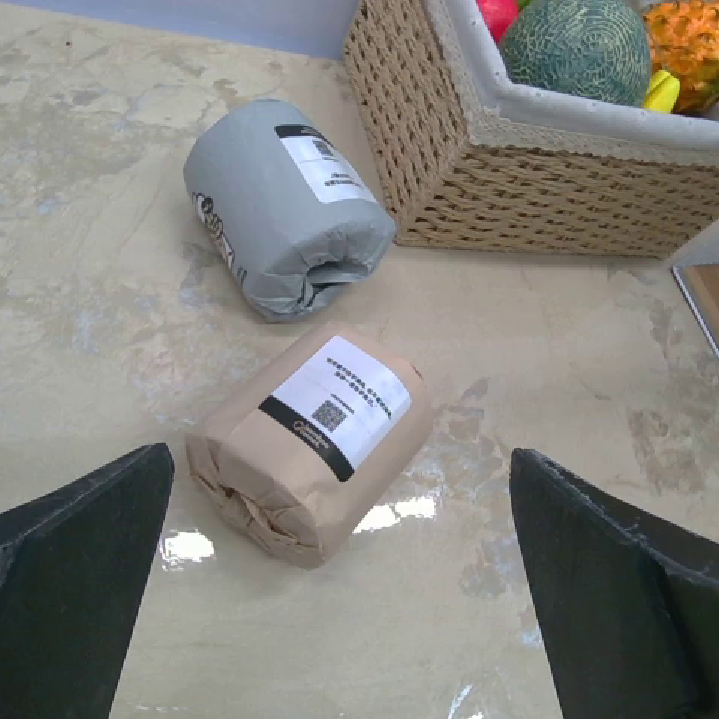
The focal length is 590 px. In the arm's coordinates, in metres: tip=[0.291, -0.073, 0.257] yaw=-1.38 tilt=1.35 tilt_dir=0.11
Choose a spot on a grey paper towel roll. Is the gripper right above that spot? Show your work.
Grey paper towel roll: pixel (298, 228)
Where the gripper would land: (217, 584)
Offset right in the picture: about 0.015 m
Offset up in the picture: about 0.200 m
Picture right, in the arm's axes = (cos(yaw), sin(yaw)) = (cos(-1.38), sin(-1.38)) = (0.190, -0.982)
Picture up, in the arm's axes = (-sin(yaw), cos(yaw)) = (0.982, 0.190)
Move = offset right * picture right + offset up * picture up = 0.015 * (0.190, -0.982) + 0.200 * (0.982, 0.190) = (0.199, 0.023) m
Goal = tip + move = (0.291, -0.073) + (0.199, 0.023) = (0.490, -0.050) m
Length of the move = sqrt(0.199^2 + 0.023^2) = 0.200 m
Lined up (within 0.02 m)? 0.200 >= 0.02, so no
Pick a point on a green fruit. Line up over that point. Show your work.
Green fruit: pixel (581, 48)
Where the gripper would land: (217, 584)
Offset right in the picture: about 0.186 m
Offset up in the picture: about 0.336 m
Picture right, in the arm's axes = (cos(yaw), sin(yaw)) = (cos(-1.38), sin(-1.38)) = (0.190, -0.982)
Picture up, in the arm's axes = (-sin(yaw), cos(yaw)) = (0.982, 0.190)
Move = offset right * picture right + offset up * picture up = 0.186 * (0.190, -0.982) + 0.336 * (0.982, 0.190) = (0.365, -0.119) m
Goal = tip + move = (0.291, -0.073) + (0.365, -0.119) = (0.656, -0.192) m
Length of the move = sqrt(0.365^2 + (-0.119)^2) = 0.384 m
Lined up already (within 0.02 m)? 0.384 >= 0.02, so no
